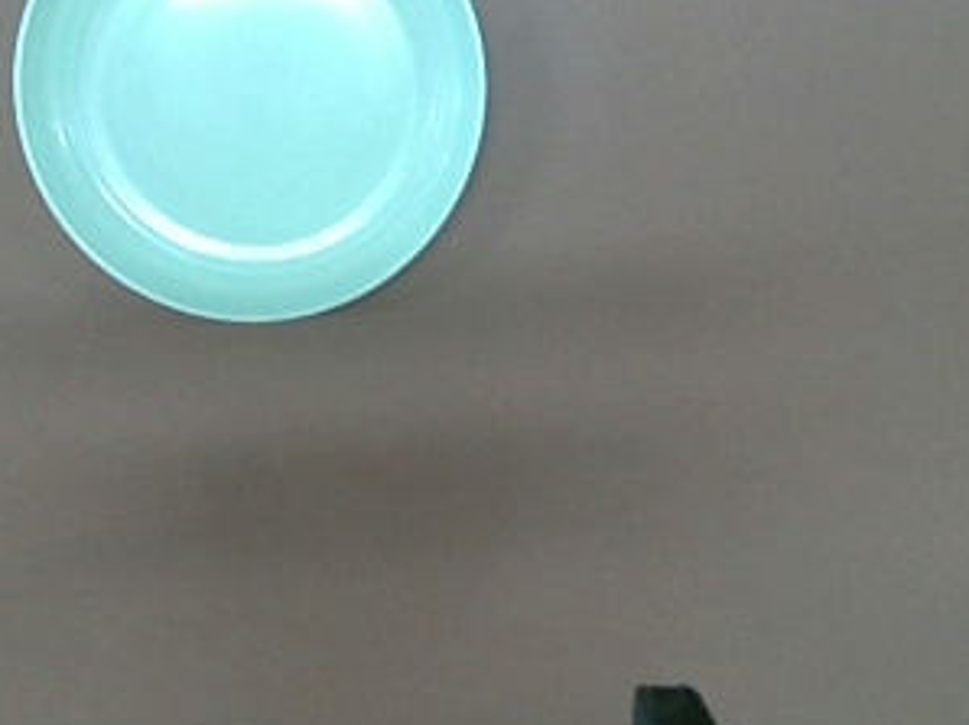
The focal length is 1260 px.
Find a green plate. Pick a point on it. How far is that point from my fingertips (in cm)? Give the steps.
Where the fingertips would meet: at (266, 714), depth ≈ 16.4 cm
Green plate: at (252, 63), depth ≈ 54.3 cm
Ahead = object depth - fingertip depth = 54.3 - 16.4 = 37.9 cm
Right of the fingertips ≈ -3.0 cm
Down from the fingertips ≈ -13.8 cm
Straight-line distance = √(ahead² + right² + down²) = √(37.9² + (-3.0)² + (-13.8)²) = 40.4 cm
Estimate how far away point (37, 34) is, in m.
0.527
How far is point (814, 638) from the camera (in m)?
0.586
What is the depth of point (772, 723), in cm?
59.3
